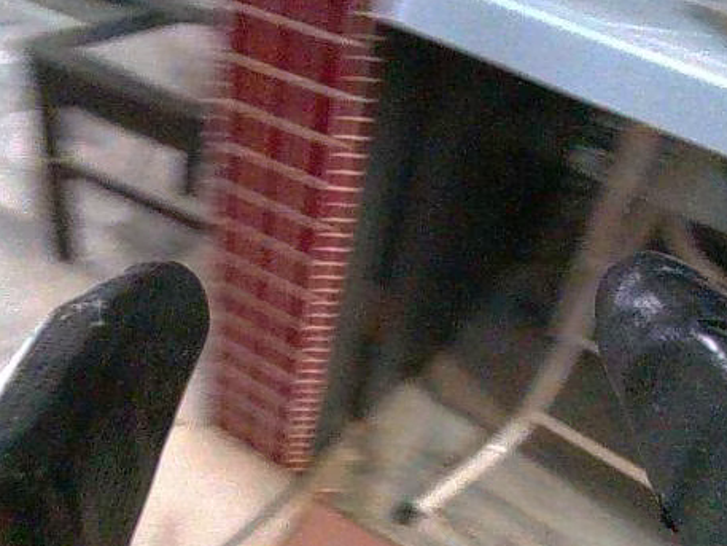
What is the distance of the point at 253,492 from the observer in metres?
0.890

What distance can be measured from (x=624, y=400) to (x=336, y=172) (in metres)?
0.522

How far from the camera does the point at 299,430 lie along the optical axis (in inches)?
34.08

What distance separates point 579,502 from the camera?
38.00 inches

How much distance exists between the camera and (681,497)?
7.8 cm

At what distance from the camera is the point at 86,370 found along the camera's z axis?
0.217 feet

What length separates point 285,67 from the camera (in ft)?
1.835

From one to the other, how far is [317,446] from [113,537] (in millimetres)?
889

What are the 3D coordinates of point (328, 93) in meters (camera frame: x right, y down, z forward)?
(-0.029, -0.154, 0.553)

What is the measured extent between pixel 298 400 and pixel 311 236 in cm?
26.1

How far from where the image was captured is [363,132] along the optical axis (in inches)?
22.64

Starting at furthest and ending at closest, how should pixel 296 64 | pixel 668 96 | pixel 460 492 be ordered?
pixel 460 492, pixel 296 64, pixel 668 96

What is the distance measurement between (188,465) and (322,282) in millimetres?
393

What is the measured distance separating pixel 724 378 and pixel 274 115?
0.559 m

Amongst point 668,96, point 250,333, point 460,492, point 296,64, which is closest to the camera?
point 668,96

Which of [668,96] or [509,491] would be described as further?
[509,491]

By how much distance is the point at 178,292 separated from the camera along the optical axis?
3.63 inches

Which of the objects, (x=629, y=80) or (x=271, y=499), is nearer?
(x=629, y=80)

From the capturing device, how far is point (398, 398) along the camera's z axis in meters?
1.068

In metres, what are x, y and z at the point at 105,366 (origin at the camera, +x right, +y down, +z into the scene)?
(-0.027, 0.010, 0.068)

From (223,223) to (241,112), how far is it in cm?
14.1

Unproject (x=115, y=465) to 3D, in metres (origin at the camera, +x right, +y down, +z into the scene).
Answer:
(-0.027, 0.021, 0.071)

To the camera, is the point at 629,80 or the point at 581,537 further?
the point at 581,537
